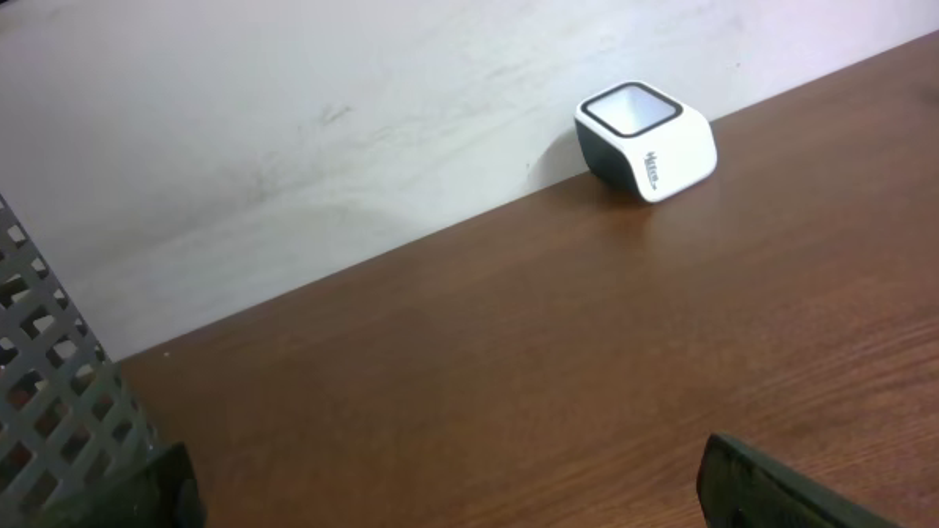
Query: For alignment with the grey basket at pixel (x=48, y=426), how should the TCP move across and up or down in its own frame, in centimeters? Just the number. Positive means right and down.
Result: -23.7, 13.5
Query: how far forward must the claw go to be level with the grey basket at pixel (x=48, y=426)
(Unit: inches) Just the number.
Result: 6.3
